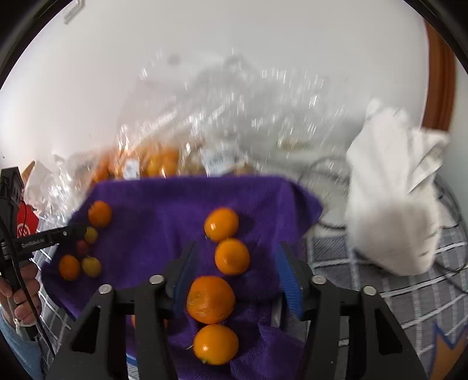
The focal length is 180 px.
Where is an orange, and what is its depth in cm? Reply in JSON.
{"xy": [232, 256], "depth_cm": 14.6}
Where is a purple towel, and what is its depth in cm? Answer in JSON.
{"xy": [164, 210], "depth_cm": 22.7}
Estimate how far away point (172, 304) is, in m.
0.062
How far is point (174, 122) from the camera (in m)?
0.287
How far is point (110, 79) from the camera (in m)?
0.254
